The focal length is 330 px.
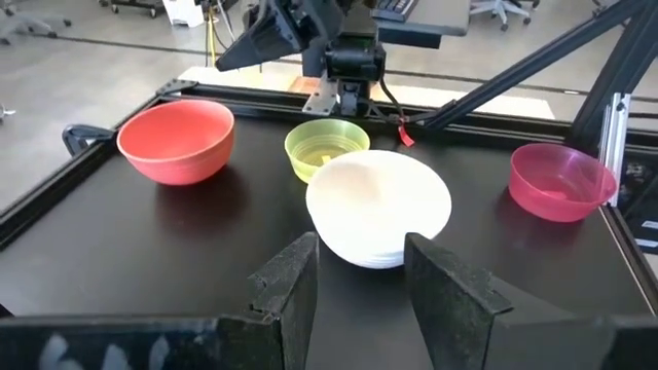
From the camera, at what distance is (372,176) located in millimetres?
404

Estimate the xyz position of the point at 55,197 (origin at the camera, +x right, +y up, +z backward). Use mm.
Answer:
(-378, -13, -449)

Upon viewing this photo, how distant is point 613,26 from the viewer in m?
0.42

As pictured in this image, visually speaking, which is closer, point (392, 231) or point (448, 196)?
point (448, 196)

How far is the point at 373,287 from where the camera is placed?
34.7cm

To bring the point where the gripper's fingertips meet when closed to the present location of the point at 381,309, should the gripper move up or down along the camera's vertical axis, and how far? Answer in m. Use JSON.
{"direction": "down", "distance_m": 0.101}

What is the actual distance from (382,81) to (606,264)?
0.38 metres

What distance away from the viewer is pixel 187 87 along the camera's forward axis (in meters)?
0.65

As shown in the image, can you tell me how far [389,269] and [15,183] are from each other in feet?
7.40

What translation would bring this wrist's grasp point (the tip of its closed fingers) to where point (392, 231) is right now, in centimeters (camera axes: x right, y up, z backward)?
(6.1, -3.2, -28.4)

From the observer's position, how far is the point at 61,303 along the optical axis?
33.8 centimetres

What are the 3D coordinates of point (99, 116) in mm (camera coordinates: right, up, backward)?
(-1607, 496, -2277)

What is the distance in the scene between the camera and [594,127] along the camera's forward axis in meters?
0.49

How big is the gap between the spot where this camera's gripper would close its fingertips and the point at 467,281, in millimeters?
43

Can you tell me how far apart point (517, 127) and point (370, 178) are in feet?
1.06

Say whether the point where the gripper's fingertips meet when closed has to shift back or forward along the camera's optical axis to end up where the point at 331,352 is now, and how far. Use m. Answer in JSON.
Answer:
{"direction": "forward", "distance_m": 0.190}

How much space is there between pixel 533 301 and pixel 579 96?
3.22 m

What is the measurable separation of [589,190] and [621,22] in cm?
21.4

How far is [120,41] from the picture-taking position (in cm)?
335.6

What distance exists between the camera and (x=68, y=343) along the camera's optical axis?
36 mm

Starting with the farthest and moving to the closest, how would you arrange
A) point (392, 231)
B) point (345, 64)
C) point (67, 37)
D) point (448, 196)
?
point (67, 37), point (345, 64), point (392, 231), point (448, 196)

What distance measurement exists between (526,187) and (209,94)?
0.57 metres

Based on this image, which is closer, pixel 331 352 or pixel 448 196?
pixel 331 352

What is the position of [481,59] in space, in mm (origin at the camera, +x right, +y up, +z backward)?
(1444, 1246, -3186)

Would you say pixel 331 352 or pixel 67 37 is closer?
pixel 331 352

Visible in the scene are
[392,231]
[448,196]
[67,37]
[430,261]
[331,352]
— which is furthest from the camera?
[67,37]

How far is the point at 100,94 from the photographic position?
2.52m
